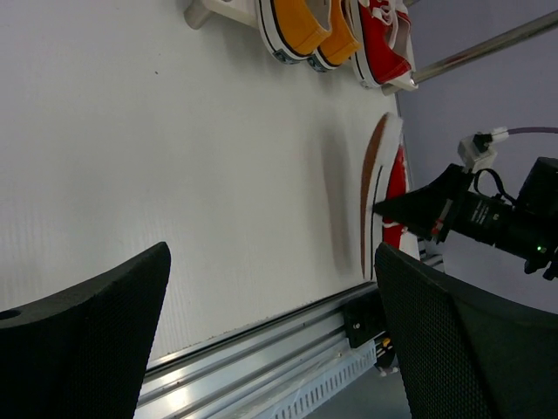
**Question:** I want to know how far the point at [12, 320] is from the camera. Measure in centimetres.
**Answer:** 7.0 centimetres

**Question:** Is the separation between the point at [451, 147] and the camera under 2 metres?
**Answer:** Yes

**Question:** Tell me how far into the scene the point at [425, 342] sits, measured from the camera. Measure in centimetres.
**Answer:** 10.2 centimetres

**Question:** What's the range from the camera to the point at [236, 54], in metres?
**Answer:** 0.452 metres

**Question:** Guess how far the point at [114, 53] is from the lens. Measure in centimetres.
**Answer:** 33.8 centimetres

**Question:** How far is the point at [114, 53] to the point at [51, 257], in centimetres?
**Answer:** 20.6 centimetres

